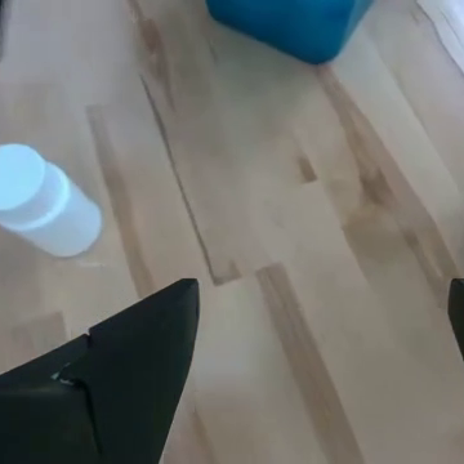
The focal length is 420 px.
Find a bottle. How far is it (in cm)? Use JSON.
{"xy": [21, 188], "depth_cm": 19.5}
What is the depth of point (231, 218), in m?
0.27
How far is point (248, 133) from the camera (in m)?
0.29
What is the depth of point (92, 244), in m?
0.26
